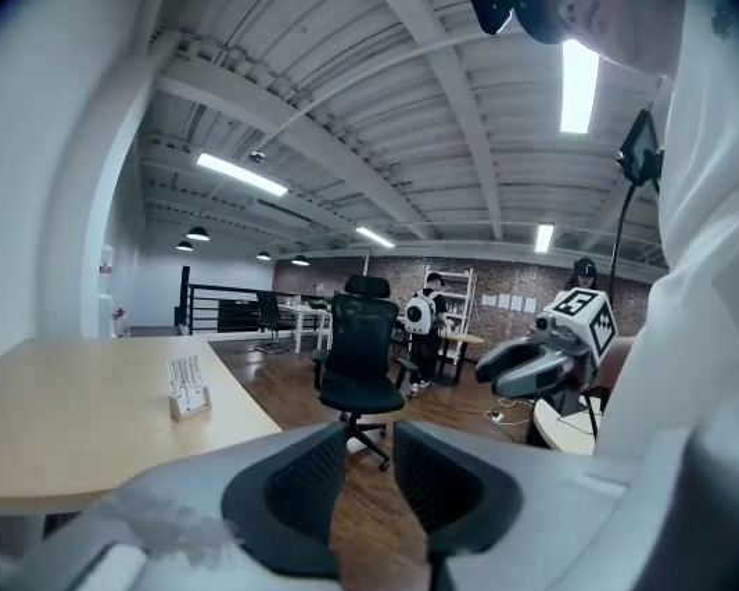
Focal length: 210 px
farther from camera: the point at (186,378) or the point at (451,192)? The point at (451,192)
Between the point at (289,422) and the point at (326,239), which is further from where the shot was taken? The point at (326,239)
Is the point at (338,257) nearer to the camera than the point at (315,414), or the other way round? The point at (315,414)
